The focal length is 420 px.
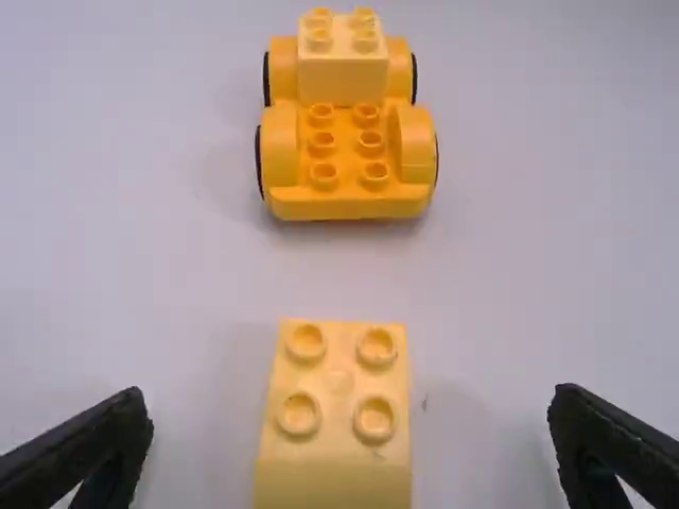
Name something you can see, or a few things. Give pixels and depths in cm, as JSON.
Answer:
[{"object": "yellow block", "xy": [336, 413], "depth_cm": 8.7}]

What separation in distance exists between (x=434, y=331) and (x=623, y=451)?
6.1 cm

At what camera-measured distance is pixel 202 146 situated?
17.2cm

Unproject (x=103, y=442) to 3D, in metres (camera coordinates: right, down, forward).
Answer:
(-0.046, 0.035, 0.077)

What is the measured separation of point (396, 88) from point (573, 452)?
132 millimetres

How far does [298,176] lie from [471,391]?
8.3 centimetres

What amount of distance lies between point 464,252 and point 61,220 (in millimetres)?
144

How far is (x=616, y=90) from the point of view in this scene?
8.26 inches

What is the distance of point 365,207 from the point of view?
0.438 feet

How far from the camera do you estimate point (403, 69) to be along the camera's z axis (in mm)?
157

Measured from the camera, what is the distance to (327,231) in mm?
148

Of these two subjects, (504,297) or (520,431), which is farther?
(504,297)

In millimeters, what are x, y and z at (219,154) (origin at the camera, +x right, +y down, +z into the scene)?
(-53, -43, 170)

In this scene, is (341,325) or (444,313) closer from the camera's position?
(341,325)

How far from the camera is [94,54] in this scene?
0.210 meters

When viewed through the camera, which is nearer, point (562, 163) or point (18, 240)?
point (18, 240)

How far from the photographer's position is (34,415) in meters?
0.108

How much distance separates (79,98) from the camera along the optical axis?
189 mm
